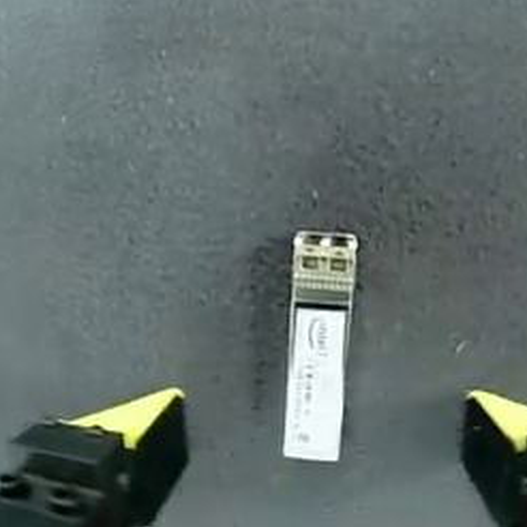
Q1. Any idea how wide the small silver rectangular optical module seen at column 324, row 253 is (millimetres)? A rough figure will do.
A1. The width across the small silver rectangular optical module seen at column 324, row 253 works out to 13 mm.

